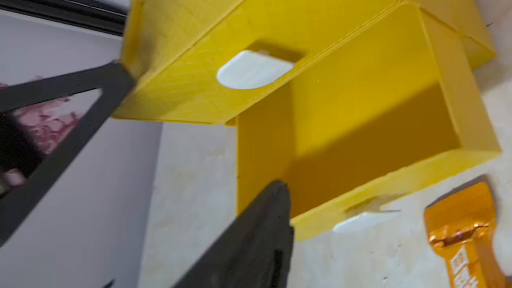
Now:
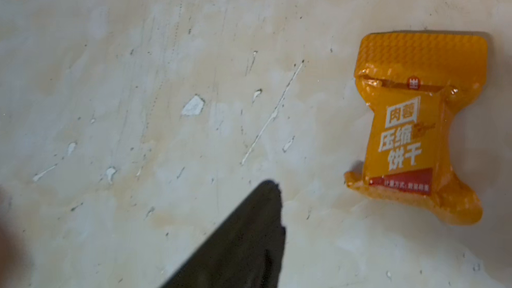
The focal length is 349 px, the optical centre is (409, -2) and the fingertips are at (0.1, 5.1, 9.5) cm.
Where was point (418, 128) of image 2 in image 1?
[470, 266]
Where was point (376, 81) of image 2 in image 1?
[440, 242]
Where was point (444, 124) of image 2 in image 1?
[485, 254]
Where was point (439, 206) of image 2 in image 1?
out of view
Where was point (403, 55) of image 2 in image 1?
[447, 216]
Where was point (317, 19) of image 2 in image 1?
[394, 212]
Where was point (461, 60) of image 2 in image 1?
[477, 205]
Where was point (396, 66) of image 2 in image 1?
[446, 226]
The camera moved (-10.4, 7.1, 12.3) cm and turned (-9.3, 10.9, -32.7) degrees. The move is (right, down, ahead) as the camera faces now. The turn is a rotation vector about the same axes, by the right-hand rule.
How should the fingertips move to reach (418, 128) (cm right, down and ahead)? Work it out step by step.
Match in image 1: (470, 266)
Lens distortion: small, but non-square pixels can throw off triangulation
Estimated depth ≈ 15.9 cm
Right of the camera ≈ 0.4 cm
Down from the camera ≈ 5.5 cm
Offset = (right, down, depth) - fingertips = (0.4, 5.5, 15.9) - (0.1, 5.1, 9.5) = (0.3, 0.4, 6.4) cm
Is that point where the fingertips would close? no
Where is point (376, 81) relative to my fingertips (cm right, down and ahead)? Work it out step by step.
Match in image 1: (440, 242)
Lens distortion: small, but non-square pixels can throw off triangulation
Estimated depth ≈ 18.1 cm
Right of the camera ≈ -1.7 cm
Down from the camera ≈ 4.0 cm
Offset = (right, down, depth) - fingertips = (-1.7, 4.0, 18.1) - (0.1, 5.1, 9.5) = (-1.8, -1.1, 8.6) cm
Is that point where the fingertips would close? no
